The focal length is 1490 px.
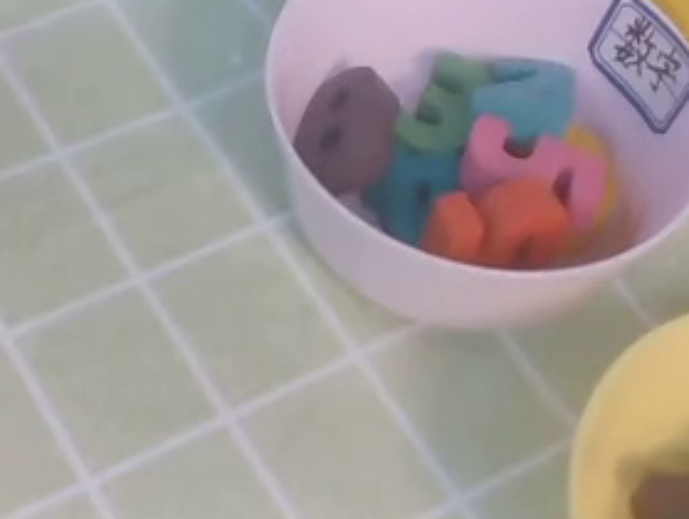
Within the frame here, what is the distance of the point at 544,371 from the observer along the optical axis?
16.67 inches

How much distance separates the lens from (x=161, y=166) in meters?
0.450

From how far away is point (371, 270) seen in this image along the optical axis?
0.410 m

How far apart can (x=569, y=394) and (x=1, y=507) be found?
0.159m

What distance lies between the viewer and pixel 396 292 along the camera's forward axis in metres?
0.413

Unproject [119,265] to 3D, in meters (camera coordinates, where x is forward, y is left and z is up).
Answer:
(0.427, 0.065, -0.002)

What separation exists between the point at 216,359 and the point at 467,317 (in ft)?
0.233

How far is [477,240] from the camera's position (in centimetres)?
42.1

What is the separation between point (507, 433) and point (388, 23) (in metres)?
0.137

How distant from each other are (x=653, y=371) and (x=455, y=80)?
0.117 metres

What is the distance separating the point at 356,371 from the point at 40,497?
9.3cm

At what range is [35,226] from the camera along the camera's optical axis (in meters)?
0.432

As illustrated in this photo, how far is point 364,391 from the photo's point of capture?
41.2cm

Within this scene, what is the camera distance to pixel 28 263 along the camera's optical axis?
1.392 feet

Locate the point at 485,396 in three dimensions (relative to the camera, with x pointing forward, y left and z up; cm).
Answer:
(41.6, -3.9, -3.8)

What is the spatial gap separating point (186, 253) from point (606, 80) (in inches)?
5.45

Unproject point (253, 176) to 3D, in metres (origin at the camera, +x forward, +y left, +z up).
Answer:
(0.452, 0.028, 0.025)

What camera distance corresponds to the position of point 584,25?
460 mm
